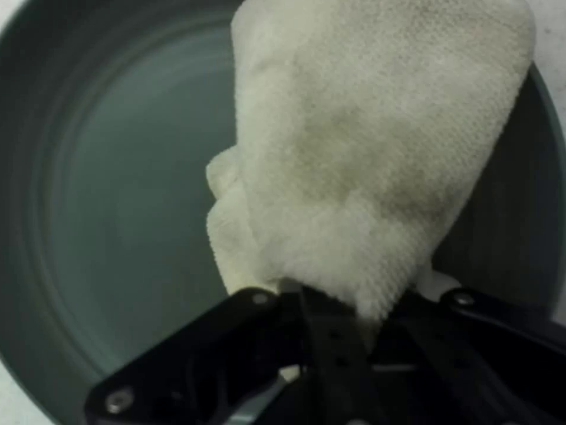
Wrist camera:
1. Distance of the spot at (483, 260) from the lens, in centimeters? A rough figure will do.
approximately 18 centimeters
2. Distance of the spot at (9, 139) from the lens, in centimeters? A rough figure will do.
approximately 20 centimeters
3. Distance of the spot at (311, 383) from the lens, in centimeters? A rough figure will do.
approximately 9 centimeters
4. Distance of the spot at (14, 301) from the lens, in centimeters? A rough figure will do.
approximately 21 centimeters
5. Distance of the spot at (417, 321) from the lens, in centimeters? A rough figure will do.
approximately 11 centimeters
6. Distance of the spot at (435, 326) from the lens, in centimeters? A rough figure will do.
approximately 10 centimeters
